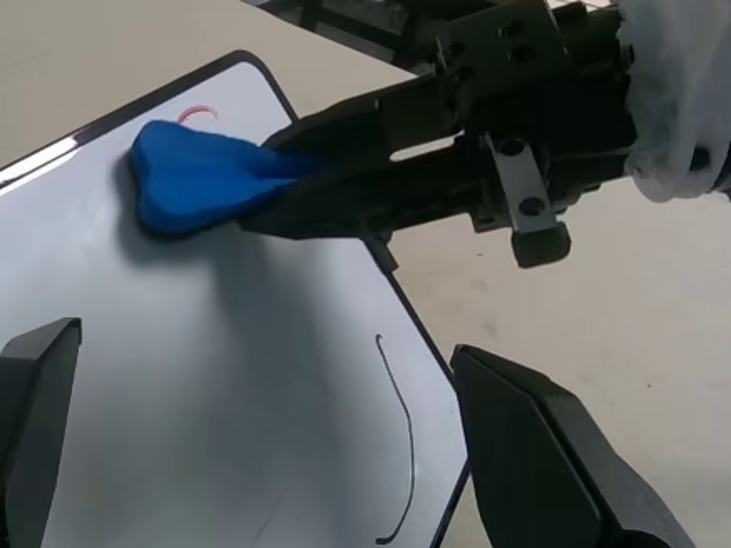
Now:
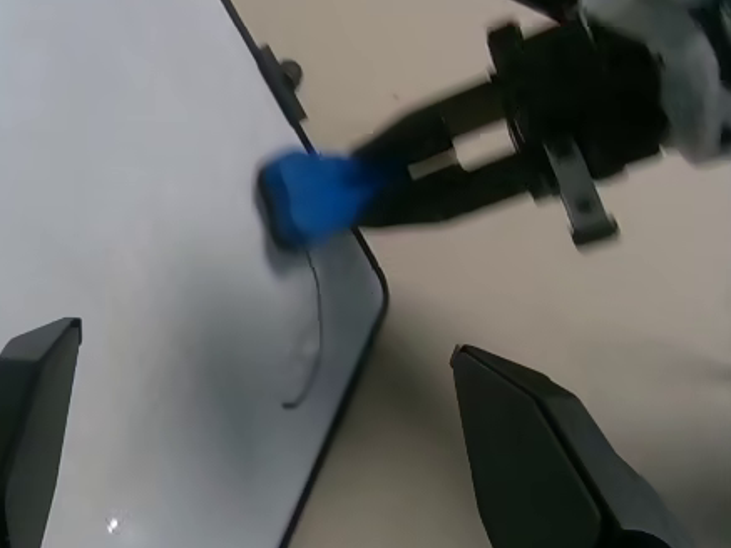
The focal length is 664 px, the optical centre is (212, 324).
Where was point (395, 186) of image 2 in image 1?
moved
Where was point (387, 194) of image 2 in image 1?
moved
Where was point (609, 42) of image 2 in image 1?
moved
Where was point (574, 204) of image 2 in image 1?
moved
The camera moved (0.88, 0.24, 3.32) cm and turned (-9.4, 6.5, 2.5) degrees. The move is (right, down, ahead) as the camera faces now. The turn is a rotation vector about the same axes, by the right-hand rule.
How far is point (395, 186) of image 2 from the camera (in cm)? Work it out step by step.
In image 1: it moved, so can't triangulate
Depth by eye ≈ 26.6 cm
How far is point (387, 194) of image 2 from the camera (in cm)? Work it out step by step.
In image 1: it moved, so can't triangulate
Depth by eye ≈ 26.7 cm
